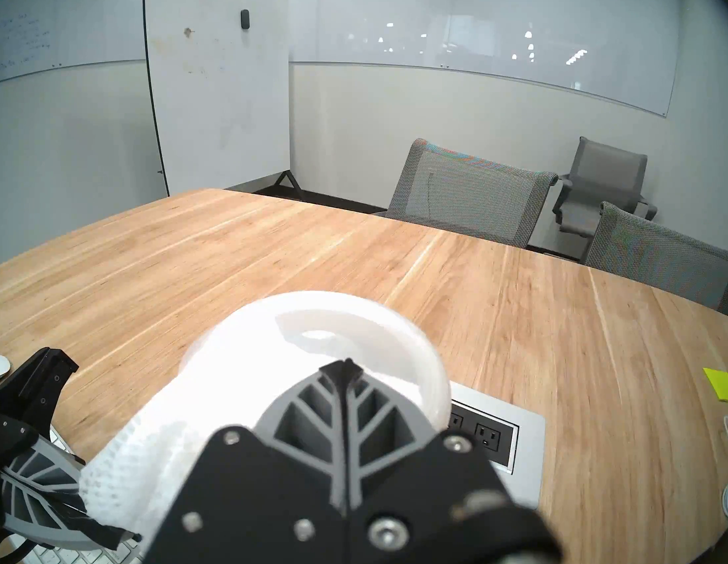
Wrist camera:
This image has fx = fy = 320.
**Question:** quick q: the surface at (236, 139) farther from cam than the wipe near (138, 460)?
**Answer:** Yes

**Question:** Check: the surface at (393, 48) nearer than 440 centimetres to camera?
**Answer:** Yes

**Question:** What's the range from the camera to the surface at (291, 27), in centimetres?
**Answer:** Approx. 239.6 centimetres

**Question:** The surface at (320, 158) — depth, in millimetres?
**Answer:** Approx. 2852 millimetres

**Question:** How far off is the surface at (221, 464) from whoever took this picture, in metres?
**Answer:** Approx. 0.065 metres

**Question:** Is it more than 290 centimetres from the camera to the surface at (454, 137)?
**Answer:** No

